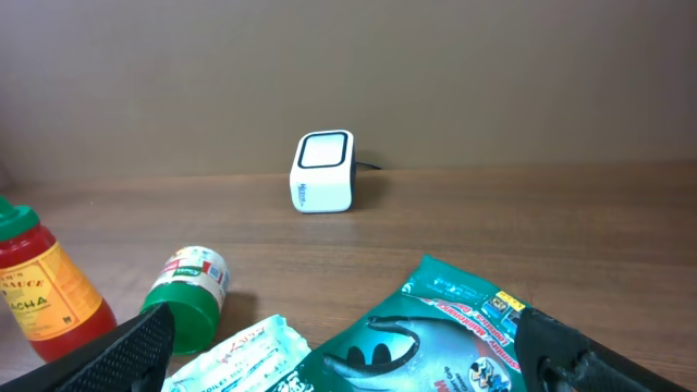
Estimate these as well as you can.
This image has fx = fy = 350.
Would you need to subtract from the sauce bottle at (59, 306)'s x-coordinate to reach the centre's x?
[a] yes
[b] no
b
Which side, right or left, should the arm veer to deliberately nudge the green-lidded jar at (190, 286)?
[a] right
[b] left
b
If a robot cleared objects in order of distance from the camera, farthest first, would the white barcode scanner at (322, 172) be cleared before the green-lidded jar at (190, 286)?
[a] yes
[b] no
a
If the white barcode scanner at (322, 172) tows the green-lidded jar at (190, 286) behind it, which way is the pair heading in the image, right or left?
[a] right
[b] left
a
Suppose the frame were flipped horizontally; would the teal wipes packet at (429, 343) then be leftward of the white barcode scanner at (322, 172)?
[a] no
[b] yes
b
If the green-lidded jar at (190, 286) and the white barcode scanner at (322, 172) swapped places, would the green-lidded jar at (190, 286) end up closer to the camera than it is now?
[a] no
[b] yes
a
